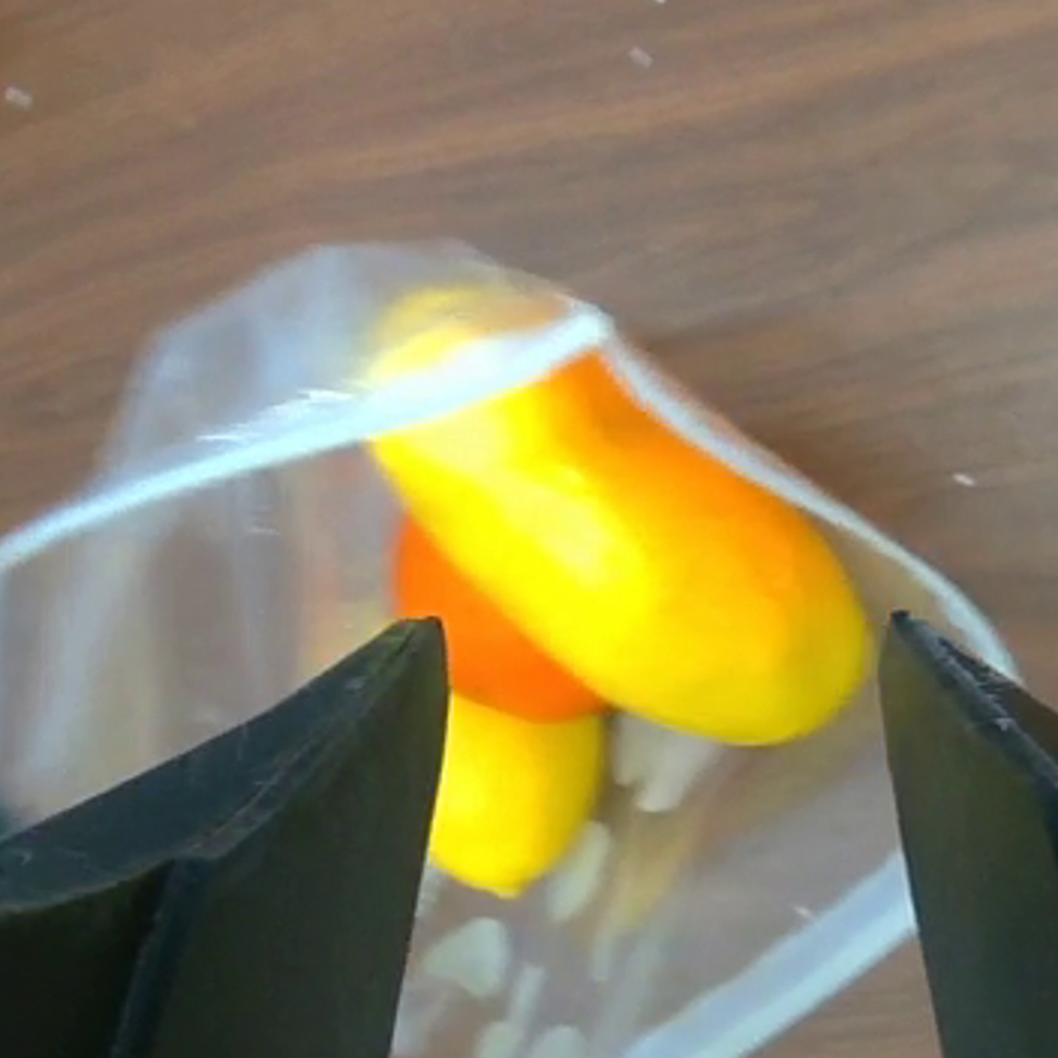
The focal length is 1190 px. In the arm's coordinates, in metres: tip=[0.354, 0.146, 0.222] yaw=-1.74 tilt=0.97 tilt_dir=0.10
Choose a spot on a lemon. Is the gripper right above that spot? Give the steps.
Lemon: pixel (515, 801)
Going straight down, the gripper lands at: (827, 613)
Offset right in the picture ≈ -0.101 m
Offset up in the picture ≈ -0.055 m
Picture right, in the arm's axes = (cos(yaw), sin(yaw)) = (cos(-1.74), sin(-1.74)) = (-0.168, -0.986)
Picture up, in the arm's axes = (-sin(yaw), cos(yaw)) = (0.986, -0.168)
Move = offset right × picture right + offset up × picture up = -0.101 × (-0.168, -0.986) + (-0.055) × (0.986, -0.168) = (-0.037, 0.109) m
Target = tip + move = (0.354, 0.146) + (-0.037, 0.109) = (0.317, 0.255) m
Distance to move = √((-0.037)² + 0.109²) = 0.115 m
Lined up (within 0.02 m)? 0.115 ≥ 0.02, so no
